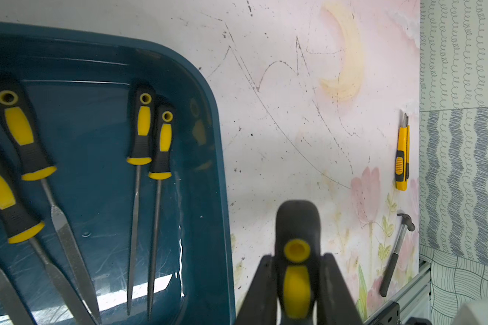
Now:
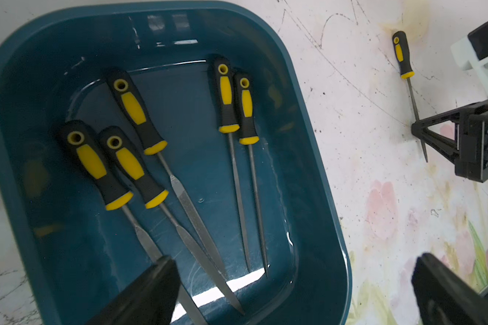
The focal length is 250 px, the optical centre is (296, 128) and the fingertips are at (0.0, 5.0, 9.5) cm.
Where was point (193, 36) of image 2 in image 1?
[115, 62]
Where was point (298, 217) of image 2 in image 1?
[196, 258]
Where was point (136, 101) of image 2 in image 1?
[25, 118]
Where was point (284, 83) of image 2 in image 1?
[208, 123]
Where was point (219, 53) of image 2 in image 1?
[145, 79]
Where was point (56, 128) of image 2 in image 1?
out of view
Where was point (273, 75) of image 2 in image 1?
[200, 113]
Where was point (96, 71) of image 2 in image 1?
out of view
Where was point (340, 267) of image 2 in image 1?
[224, 315]
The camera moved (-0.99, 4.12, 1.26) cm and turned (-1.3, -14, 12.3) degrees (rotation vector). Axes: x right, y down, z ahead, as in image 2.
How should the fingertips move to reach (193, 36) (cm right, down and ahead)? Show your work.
In image 1: (115, 62)
Lens distortion: small
Without the rotation = (115, 62) rotated by (1.3, 14, -12.3) degrees = (186, 94)
Parallax in y = 94 − 36 = 58 px
Pixels from centre = 94 − 128 = -34 px
Depth = (focal length × move down − pixels from centre × move ahead) ÷ parallax = (250 × 4.12 − (-34) × 1.26) ÷ 58 = (1030 − (-42.84)) ÷ 58 = 1072.84 ÷ 58 = 18.5 cm
Right of the camera ≈ -7.6 cm
Down from the camera ≈ -6.3 cm
From the fingertips = (right, down, depth) − fingertips = (-7.6, -6.3, 18.5) − (0.0, 5.0, 9.5) = (-7.6, -11.3, 9.0) cm
Would the fingertips close on that exact spot? no
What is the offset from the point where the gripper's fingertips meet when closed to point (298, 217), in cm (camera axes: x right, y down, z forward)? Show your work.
In image 1: (196, 258)
Lens distortion: small
Without the rotation = (196, 258) rotated by (1.3, 14, -12.3) degrees = (289, 255)
Parallax in y = 255 − 217 = 38 px
Pixels from centre = 255 − 128 = 127 px
Depth = (focal length × move down − pixels from centre × move ahead) ÷ parallax = (250 × 4.12 − 127 × 1.26) ÷ 38 = (1030 − 160.02) ÷ 38 = 869.98 ÷ 38 = 22.9 cm
Right of the camera ≈ 0.2 cm
Down from the camera ≈ 7.6 cm
From the fingertips = (right, down, depth) − fingertips = (0.2, 7.6, 22.9) − (0.0, 5.0, 9.5) = (0.2, 2.6, 13.4) cm
Would the fingertips close on that exact spot? no
